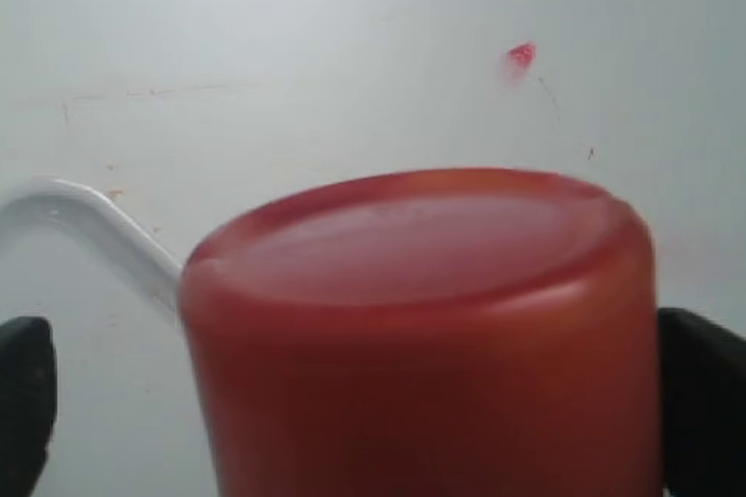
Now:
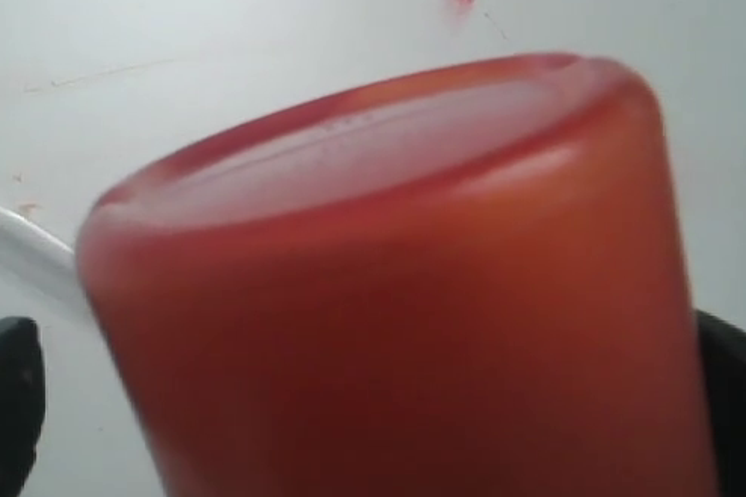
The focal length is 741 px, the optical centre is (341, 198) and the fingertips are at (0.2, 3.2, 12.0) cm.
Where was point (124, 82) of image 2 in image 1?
[211, 99]
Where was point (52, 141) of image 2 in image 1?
[143, 140]
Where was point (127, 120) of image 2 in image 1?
[209, 132]
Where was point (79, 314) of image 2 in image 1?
[146, 291]
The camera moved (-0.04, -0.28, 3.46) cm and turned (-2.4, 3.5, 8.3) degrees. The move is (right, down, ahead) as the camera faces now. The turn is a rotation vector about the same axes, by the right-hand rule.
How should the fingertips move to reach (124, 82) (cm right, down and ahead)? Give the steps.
In image 1: (211, 99)
Lens distortion: small
With the camera's turn undone = (211, 99) rotated by (2.4, -3.5, -8.3) degrees = (147, 89)
Disparity in x = 147 - 124 = 23 px
Pixels from centre = 147 - 341 = -194 px
Depth = (focal length * move right - pixels from centre * move ahead) / disparity = (741 * (-0.04) - (-194) * 3.46) / 23 = (-29.64 - (-671.24)) / 23 = 641.6 / 23 = 27.9 cm
Right of the camera = (x - centre x) * depth / focal length = (124 - 341) * 27.9 / 741 = -8.2 cm
Down from the camera = (y - centre y) * depth / focal length = (82 - 198) * 27.9 / 741 = -4.4 cm
From the fingertips = (right, down, depth) - fingertips = (-8.2, -4.4, 27.9) - (0.2, 3.2, 12.0) = (-8.4, -7.6, 15.9) cm
Between the fingers? no
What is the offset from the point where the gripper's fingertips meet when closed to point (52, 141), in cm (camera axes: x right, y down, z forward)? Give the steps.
In image 1: (143, 140)
Lens distortion: small
With the camera's turn undone = (143, 140) rotated by (2.4, -3.5, -8.3) degrees = (84, 141)
Disparity in x = 84 - 52 = 32 px
Pixels from centre = 84 - 341 = -257 px
Depth = (focal length * move right - pixels from centre * move ahead) / disparity = (741 * (-0.04) - (-257) * 3.46) / 32 = (-29.64 - (-889.22)) / 32 = 859.58 / 32 = 26.9 cm
Right of the camera = (x - centre x) * depth / focal length = (52 - 341) * 26.9 / 741 = -10.5 cm
Down from the camera = (y - centre y) * depth / focal length = (141 - 198) * 26.9 / 741 = -2.1 cm
From the fingertips = (right, down, depth) - fingertips = (-10.5, -2.1, 26.9) - (0.2, 3.2, 12.0) = (-10.7, -5.3, 14.9) cm
Between the fingers? no
